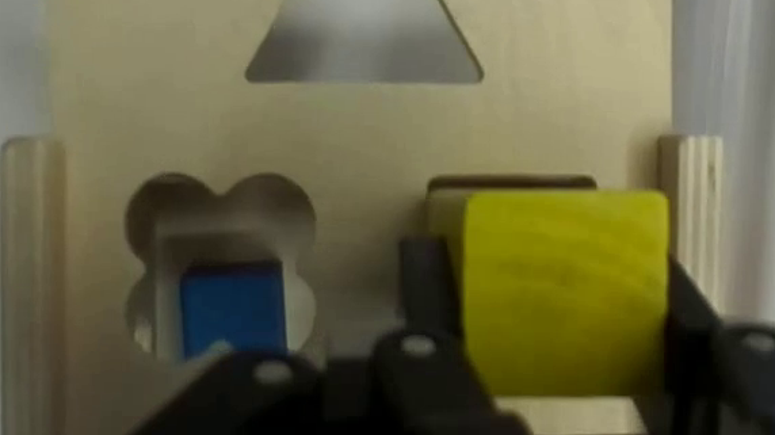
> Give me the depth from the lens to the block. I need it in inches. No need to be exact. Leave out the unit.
6
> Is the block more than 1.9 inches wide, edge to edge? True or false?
False
